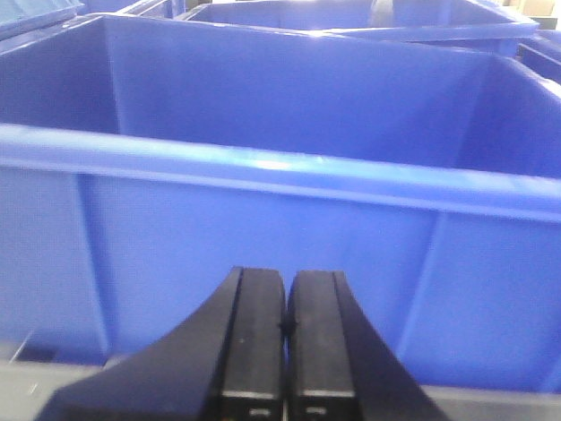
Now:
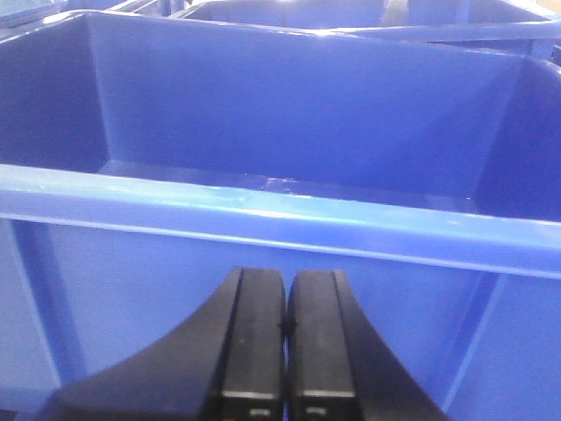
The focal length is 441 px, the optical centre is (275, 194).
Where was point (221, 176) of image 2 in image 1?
hidden
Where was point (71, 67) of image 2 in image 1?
[90, 63]
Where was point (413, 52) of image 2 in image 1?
[394, 50]
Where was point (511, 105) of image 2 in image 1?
[480, 97]
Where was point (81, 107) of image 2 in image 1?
[98, 98]
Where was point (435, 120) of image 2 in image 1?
[414, 111]
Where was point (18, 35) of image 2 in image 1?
[49, 35]
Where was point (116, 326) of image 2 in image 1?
[149, 266]
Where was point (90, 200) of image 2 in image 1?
[140, 156]
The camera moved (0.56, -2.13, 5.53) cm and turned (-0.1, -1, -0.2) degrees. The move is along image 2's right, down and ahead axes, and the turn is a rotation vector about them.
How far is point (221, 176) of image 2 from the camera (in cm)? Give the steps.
Match in image 1: hidden, so can't triangulate
Depth ~ 51.5 cm
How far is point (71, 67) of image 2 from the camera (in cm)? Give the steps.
Match in image 1: (90, 63)
Lens distortion: small
With the camera's turn undone = (90, 63) rotated by (0.1, 1, 0.2) degrees = (99, 62)
Disparity in x = 99 - 71 = 28 px
Pixels from centre = 99 - 275 = -176 px
Depth = (focal length * move right - pixels from centre * move ahead) / disparity = (441 * 0.56 - (-176) * 5.53) / 28 = (246.96 - (-973.28)) / 28 = 1220.24 / 28 = 43.6 cm
